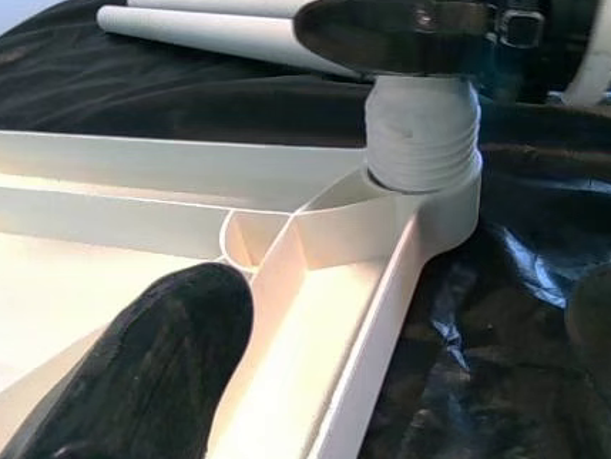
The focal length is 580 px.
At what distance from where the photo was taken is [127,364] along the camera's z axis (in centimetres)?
6.9

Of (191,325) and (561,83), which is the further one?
(561,83)

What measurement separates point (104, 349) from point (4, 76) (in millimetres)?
622

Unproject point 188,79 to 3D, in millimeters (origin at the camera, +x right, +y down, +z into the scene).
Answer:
(-99, -129, 508)

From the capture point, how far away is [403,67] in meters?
0.20

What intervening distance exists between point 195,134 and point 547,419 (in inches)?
12.50

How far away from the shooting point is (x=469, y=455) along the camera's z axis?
0.645ft

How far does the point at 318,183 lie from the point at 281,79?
172mm

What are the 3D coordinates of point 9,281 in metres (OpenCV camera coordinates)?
(-0.155, 0.028, 0.318)

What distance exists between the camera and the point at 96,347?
0.241ft

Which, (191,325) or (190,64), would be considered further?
(190,64)

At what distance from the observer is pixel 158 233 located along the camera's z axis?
0.30 meters

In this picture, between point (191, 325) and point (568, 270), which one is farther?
point (568, 270)

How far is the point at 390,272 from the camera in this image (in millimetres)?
217

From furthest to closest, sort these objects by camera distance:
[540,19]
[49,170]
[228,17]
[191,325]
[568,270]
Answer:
1. [228,17]
2. [49,170]
3. [568,270]
4. [540,19]
5. [191,325]

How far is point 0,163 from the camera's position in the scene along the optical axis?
0.39m

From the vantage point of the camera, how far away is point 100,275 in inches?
11.96

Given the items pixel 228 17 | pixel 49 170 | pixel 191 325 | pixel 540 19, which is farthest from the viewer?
pixel 228 17

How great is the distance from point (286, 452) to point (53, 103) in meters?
0.44

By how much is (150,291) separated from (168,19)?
53.3 centimetres

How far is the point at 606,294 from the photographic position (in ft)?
0.28

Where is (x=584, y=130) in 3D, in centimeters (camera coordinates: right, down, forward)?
(16.4, -5.8, 32.3)
